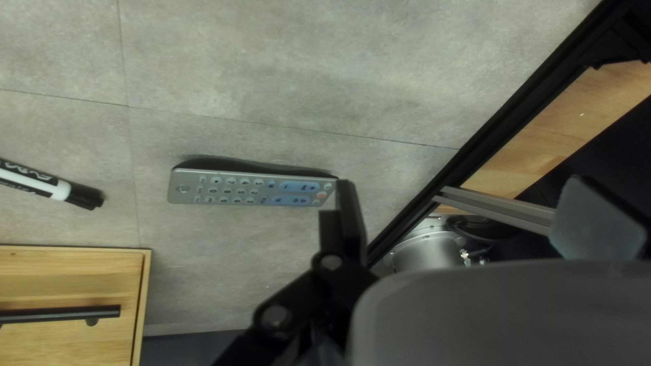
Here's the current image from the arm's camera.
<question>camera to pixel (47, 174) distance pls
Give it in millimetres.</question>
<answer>Somewhere near 303 mm.</answer>
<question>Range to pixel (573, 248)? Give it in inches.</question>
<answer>I'd estimate 5.6 in.</answer>
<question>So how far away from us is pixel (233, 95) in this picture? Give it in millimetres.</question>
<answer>Close to 268 mm.</answer>
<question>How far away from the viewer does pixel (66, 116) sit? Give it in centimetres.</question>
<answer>Its depth is about 25.8 cm.</answer>
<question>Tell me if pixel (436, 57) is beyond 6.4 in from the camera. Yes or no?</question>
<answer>Yes.</answer>
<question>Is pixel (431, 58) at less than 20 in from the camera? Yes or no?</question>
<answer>Yes.</answer>
